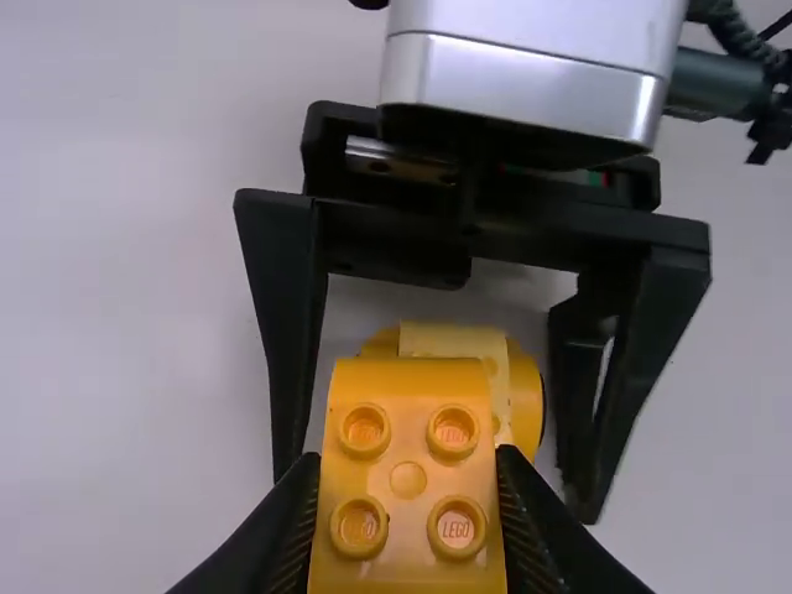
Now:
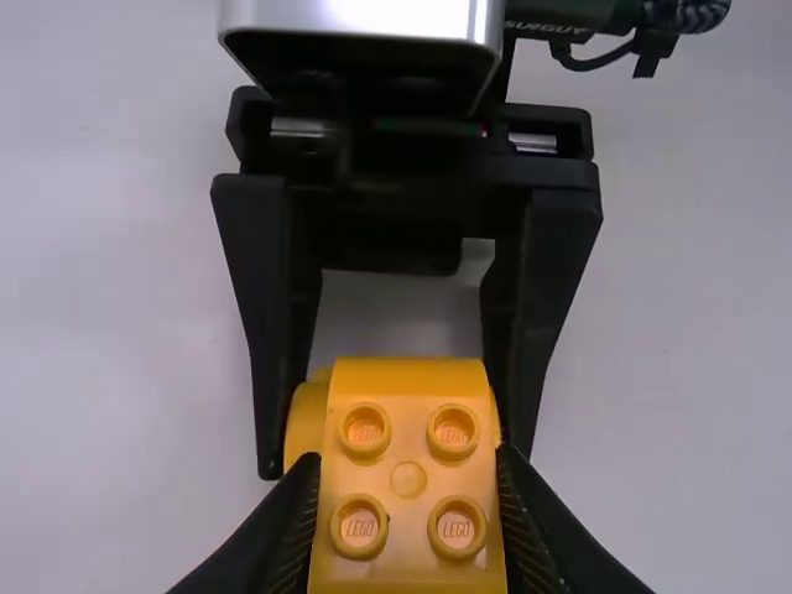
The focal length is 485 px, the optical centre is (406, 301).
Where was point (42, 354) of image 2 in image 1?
[92, 317]
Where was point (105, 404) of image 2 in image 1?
[152, 369]
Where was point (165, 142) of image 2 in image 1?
[205, 115]
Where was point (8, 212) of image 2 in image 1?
[54, 174]
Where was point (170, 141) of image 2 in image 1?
[210, 114]
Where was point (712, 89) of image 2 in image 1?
hidden
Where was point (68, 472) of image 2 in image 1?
[119, 429]
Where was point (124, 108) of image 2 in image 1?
[164, 76]
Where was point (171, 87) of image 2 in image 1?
[211, 57]
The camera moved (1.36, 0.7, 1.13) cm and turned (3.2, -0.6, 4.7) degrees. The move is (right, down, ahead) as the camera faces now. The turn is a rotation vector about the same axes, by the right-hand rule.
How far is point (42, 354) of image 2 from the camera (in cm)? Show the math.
In image 1: (92, 317)
Lens distortion: small
With the camera's turn undone = (92, 317) rotated by (-3.2, 0.6, -4.7) degrees = (101, 369)
Disparity in x = 101 - 42 = 59 px
Pixels from centre = 101 - 406 = -305 px
Depth = (focal length · move right - pixels from centre · move ahead) / disparity = (485 · 1.36 - (-305) · 1.13) / 59 = (659.6 - (-344.65)) / 59 = 1004.25 / 59 = 17.0 cm
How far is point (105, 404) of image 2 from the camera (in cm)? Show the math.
In image 1: (152, 369)
Lens distortion: small
With the camera's turn undone = (152, 369) rotated by (-3.2, 0.6, -4.7) degrees = (163, 417)
Disparity in x = 163 - 105 = 58 px
Pixels from centre = 163 - 406 = -243 px
Depth = (focal length · move right - pixels from centre · move ahead) / disparity = (485 · 1.36 - (-243) · 1.13) / 58 = (659.6 - (-274.59)) / 58 = 934.19 / 58 = 16.1 cm
